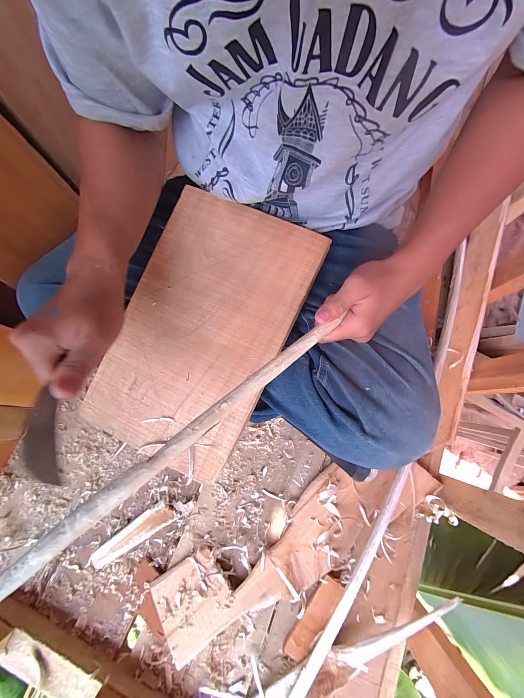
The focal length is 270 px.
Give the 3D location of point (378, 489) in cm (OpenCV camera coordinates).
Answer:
(19.2, 23.2, 43.9)

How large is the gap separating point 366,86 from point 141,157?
0.240 metres

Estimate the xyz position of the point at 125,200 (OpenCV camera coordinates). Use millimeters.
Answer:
(-140, -152, 273)

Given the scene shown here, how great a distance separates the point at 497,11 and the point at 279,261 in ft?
0.719

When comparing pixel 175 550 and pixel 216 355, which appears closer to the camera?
pixel 216 355

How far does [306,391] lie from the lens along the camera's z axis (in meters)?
0.295

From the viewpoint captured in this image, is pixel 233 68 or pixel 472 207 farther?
pixel 472 207

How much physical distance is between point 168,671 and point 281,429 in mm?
382

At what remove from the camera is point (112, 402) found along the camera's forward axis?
1.086 feet

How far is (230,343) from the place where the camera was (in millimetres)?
318

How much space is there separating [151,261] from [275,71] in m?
0.229

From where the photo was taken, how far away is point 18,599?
1.366 feet

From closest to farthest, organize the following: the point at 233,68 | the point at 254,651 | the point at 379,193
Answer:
the point at 233,68, the point at 379,193, the point at 254,651

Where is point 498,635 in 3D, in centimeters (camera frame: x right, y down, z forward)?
(52.0, 63.0, 58.6)

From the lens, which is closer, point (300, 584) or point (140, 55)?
point (140, 55)

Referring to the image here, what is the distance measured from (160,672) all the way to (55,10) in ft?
2.472

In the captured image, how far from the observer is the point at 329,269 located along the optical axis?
34.1 cm

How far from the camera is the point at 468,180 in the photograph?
0.811ft

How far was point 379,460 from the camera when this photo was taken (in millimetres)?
275

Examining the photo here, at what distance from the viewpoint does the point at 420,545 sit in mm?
426

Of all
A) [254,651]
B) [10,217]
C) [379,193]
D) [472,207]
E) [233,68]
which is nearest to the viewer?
[233,68]

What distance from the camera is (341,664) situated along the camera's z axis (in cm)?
36.4

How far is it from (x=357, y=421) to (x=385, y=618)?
0.373 metres
